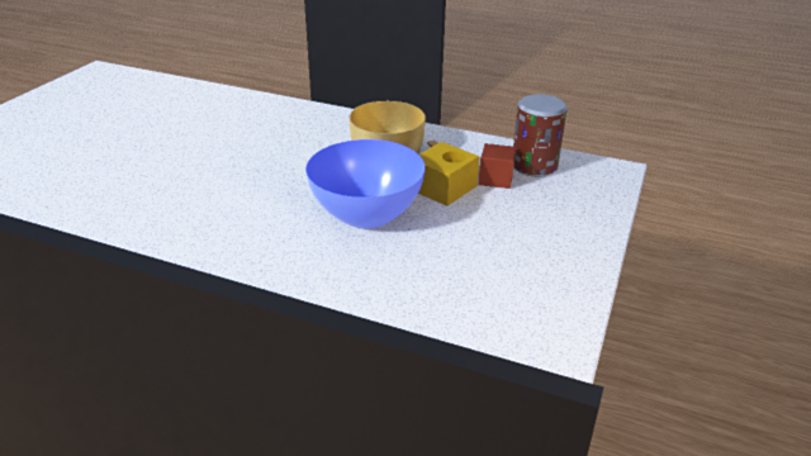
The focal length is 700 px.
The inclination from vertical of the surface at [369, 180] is 39°.
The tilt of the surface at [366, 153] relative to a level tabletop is 73°.
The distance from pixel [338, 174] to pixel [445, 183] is 0.157 m.
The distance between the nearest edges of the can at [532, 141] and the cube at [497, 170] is 0.007 m.
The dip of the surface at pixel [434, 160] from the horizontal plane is 1°.
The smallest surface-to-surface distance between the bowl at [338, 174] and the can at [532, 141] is 0.181 m.
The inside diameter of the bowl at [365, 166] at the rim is 0.160 m.
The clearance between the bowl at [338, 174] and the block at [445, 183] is 0.014 m.
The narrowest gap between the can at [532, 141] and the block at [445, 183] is 0.078 m.
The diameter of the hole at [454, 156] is 0.036 m.
